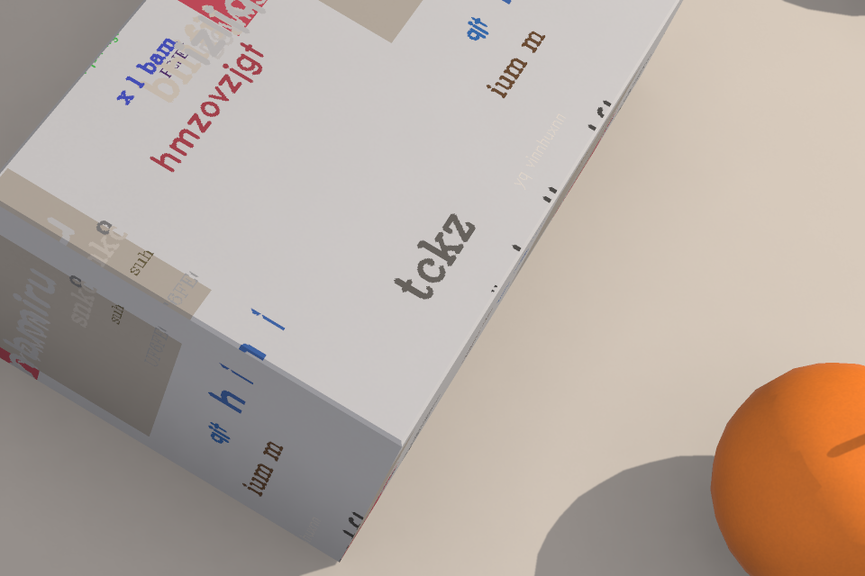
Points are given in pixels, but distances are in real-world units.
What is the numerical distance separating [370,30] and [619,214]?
10.4 cm

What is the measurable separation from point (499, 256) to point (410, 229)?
0.022 metres

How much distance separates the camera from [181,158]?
53.7cm

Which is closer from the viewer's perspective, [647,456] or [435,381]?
[435,381]

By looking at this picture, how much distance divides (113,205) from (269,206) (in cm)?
3.6

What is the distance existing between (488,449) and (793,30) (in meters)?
0.185

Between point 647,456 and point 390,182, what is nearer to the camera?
point 390,182

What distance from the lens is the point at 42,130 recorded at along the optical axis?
53.1 cm

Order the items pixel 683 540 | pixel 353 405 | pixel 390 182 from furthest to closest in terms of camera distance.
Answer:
pixel 683 540 → pixel 390 182 → pixel 353 405

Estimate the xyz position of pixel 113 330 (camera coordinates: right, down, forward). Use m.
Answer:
(-0.073, 0.010, 0.533)

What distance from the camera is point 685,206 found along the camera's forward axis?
2.130ft

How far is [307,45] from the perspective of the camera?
0.565 metres

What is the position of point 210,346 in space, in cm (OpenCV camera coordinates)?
(-4.9, 1.3, 51.9)

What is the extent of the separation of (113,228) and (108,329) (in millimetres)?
26

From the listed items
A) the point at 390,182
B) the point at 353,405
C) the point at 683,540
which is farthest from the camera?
the point at 683,540

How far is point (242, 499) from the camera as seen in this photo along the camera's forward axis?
560 mm

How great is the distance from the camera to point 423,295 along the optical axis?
0.535 meters

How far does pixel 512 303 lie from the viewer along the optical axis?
0.616m

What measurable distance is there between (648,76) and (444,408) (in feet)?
0.440

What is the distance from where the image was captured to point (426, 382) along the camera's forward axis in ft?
1.714

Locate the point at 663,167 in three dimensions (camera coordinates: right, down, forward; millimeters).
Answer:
(65, -34, 655)

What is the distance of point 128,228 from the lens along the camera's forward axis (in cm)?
52.3

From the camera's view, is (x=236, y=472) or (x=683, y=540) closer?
(x=236, y=472)
